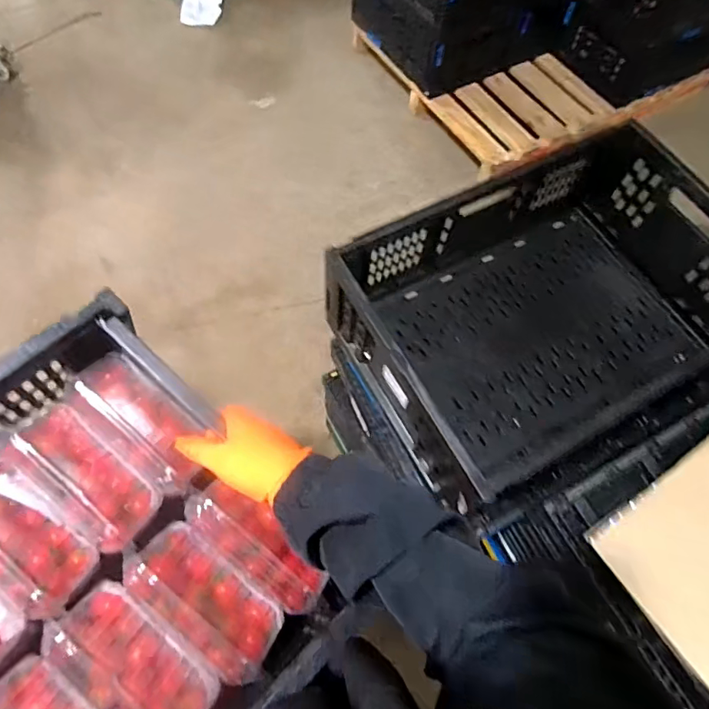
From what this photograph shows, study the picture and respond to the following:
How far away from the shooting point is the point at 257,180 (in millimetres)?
1913

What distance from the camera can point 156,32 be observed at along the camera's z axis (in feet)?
7.118

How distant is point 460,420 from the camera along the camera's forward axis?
2.794ft

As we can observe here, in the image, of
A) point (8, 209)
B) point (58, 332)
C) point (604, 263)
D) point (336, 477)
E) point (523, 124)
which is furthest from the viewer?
point (523, 124)

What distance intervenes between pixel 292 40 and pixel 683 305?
200.6 centimetres

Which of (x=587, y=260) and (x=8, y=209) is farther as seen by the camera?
(x=8, y=209)

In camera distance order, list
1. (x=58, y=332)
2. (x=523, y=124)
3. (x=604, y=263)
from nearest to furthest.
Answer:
(x=58, y=332) → (x=604, y=263) → (x=523, y=124)

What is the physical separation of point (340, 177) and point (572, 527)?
154.3cm

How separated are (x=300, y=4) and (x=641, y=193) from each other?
203.8 cm

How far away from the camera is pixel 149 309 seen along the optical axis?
5.110ft

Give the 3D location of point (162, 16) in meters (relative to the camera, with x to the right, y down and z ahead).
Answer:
(-0.879, -1.548, 2.207)

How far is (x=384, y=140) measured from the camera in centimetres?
199.5

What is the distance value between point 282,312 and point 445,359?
2.682 feet

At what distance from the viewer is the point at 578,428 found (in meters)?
0.865

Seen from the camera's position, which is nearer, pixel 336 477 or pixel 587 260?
pixel 336 477

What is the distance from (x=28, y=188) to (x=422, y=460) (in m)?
1.847

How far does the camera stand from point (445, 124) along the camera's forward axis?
195.6 centimetres

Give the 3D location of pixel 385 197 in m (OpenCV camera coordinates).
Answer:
(0.115, -0.588, 1.837)

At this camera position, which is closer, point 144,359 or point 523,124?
point 144,359

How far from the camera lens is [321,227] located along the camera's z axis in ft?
5.720

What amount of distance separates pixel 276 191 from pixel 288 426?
0.937 m

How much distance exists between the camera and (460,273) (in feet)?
3.159

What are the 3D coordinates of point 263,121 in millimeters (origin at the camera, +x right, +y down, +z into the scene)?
(-379, -965, 2022)
